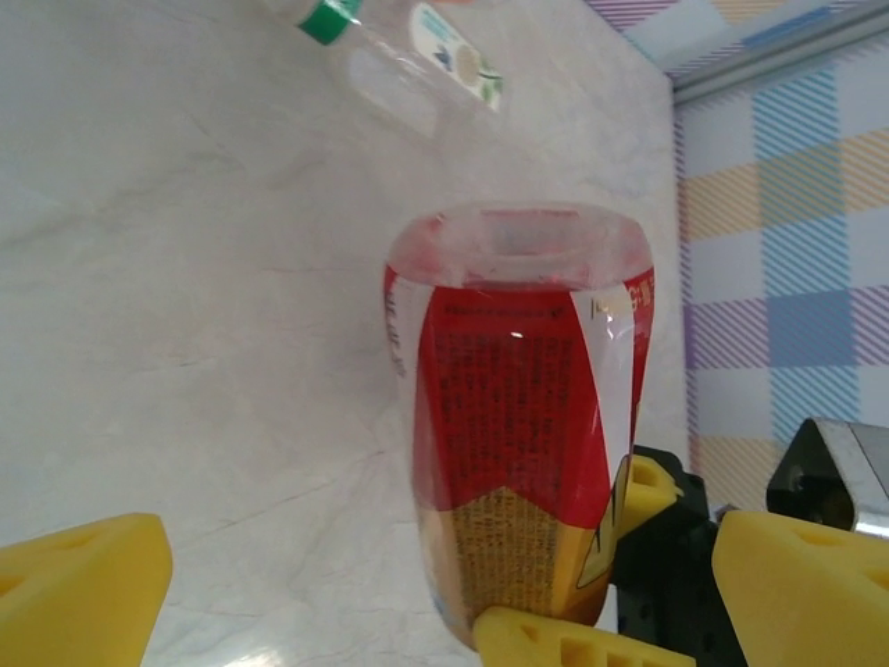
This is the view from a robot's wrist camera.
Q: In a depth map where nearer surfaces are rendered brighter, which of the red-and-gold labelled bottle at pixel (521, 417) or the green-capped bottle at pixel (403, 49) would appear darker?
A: The green-capped bottle
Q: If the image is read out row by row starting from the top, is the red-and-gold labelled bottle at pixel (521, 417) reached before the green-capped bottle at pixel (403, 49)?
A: No
